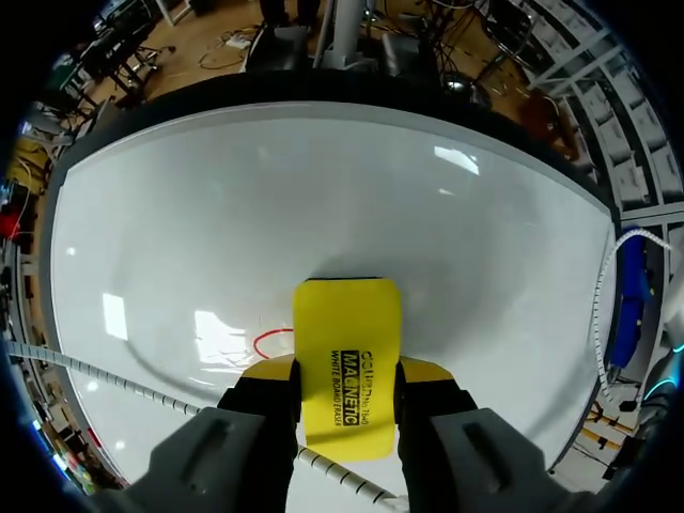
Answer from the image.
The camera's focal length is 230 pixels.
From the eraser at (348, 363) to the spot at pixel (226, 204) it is 11.1 centimetres.
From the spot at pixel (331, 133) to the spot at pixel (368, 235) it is 6.9 centimetres.
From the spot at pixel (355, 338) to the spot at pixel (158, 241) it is 14.0 centimetres.
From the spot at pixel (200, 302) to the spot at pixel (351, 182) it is 11.7 centimetres.
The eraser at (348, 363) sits 8.9 centimetres from the camera.
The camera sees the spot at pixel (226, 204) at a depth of 11.8 centimetres.
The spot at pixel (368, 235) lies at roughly 12.6 centimetres from the camera.
